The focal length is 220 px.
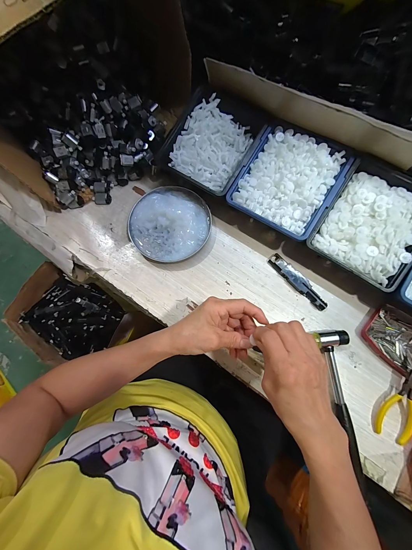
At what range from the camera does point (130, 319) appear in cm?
65.0

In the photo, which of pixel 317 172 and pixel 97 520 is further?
pixel 317 172

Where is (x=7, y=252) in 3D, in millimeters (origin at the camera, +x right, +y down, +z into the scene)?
(-988, -111, 1109)

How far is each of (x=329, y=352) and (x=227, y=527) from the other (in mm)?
244

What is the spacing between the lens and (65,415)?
0.286m

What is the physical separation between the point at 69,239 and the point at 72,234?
1.2 centimetres

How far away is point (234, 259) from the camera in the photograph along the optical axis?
394mm

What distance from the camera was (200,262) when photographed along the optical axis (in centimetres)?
39.4

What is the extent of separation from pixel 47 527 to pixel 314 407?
0.224 m

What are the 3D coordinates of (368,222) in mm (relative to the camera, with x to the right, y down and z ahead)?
(247, -80, 339)

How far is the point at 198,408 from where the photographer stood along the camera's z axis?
375 millimetres

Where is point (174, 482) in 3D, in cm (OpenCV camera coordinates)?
(-3.0, 20.1, 21.6)

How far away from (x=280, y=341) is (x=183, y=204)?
0.910 ft

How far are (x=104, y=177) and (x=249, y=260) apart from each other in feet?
1.014

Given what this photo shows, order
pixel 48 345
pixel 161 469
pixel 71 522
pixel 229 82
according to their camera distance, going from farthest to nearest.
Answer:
pixel 48 345 → pixel 229 82 → pixel 161 469 → pixel 71 522

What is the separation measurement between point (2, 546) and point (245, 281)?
0.348 m

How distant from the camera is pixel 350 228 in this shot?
34.4cm

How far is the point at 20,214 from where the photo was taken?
16.10 inches

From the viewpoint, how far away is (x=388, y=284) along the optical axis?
327mm

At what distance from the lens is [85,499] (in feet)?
0.561

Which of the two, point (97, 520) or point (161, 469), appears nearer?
point (97, 520)

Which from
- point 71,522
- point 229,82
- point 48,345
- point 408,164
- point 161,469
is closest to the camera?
point 71,522

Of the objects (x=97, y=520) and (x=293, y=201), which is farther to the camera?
(x=293, y=201)
